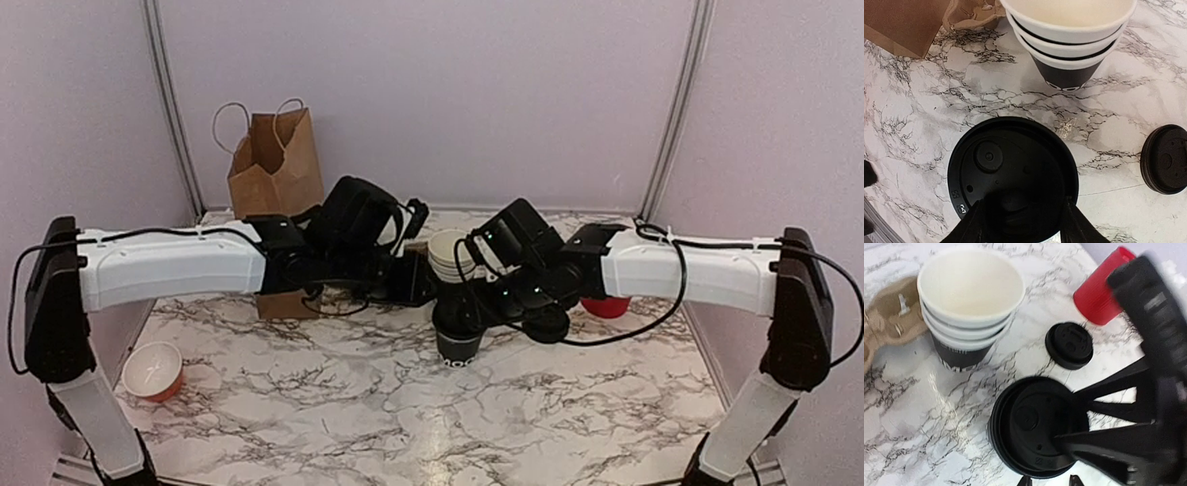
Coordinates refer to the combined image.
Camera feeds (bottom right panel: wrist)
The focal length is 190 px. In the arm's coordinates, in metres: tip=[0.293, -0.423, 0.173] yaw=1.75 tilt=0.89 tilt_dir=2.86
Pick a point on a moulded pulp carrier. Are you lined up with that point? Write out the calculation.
Moulded pulp carrier: at (889, 312)
Where the gripper would land if it went straight down: (1019, 473)
Gap right in the picture ≈ -0.179 m
Gap up in the picture ≈ 0.183 m
Picture right, in the arm's axes = (cos(yaw), sin(yaw)) = (cos(1.75), sin(1.75)) = (-0.178, 0.984)
Picture up, in the arm's axes = (-sin(yaw), cos(yaw)) = (-0.984, -0.178)
Move = gap right · picture right + gap up · picture up = -0.179 · (-0.178, 0.984) + 0.183 · (-0.984, -0.178) = (-0.148, -0.209) m
New position = tip + move = (0.293, -0.423) + (-0.148, -0.209) = (0.145, -0.632) m
Distance to move = √((-0.148)² + (-0.209)²) = 0.256 m
Lined up (within 0.02 m)? 0.256 ≥ 0.02, so no
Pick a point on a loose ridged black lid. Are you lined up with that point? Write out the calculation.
Loose ridged black lid: at (1069, 345)
Where the gripper would land if it went straight down: (1019, 473)
Gap right in the picture ≈ 0.111 m
Gap up in the picture ≈ 0.180 m
Picture right, in the arm's axes = (cos(yaw), sin(yaw)) = (cos(1.75), sin(1.75)) = (-0.178, 0.984)
Picture up, in the arm's axes = (-sin(yaw), cos(yaw)) = (-0.984, -0.178)
Move = gap right · picture right + gap up · picture up = 0.111 · (-0.178, 0.984) + 0.180 · (-0.984, -0.178) = (-0.197, 0.077) m
New position = tip + move = (0.293, -0.423) + (-0.197, 0.077) = (0.096, -0.346) m
Distance to move = √((-0.197)² + 0.077²) = 0.212 m
Lined up (within 0.02 m)? 0.212 ≥ 0.02, so no
